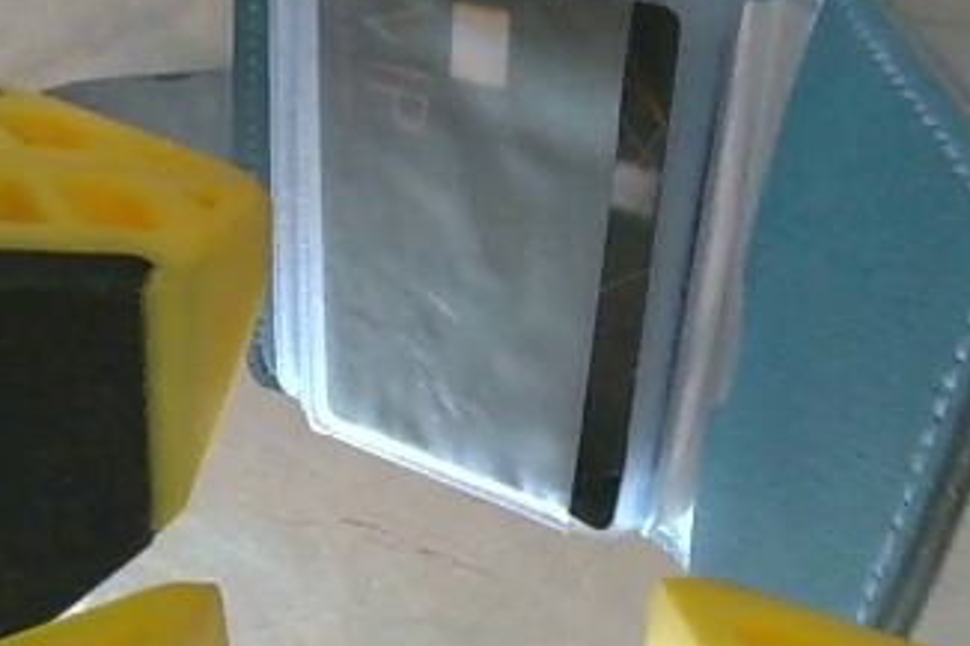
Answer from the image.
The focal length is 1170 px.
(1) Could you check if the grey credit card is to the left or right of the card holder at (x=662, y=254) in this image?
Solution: left
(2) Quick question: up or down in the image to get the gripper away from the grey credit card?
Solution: down
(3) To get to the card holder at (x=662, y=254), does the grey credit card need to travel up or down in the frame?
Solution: down
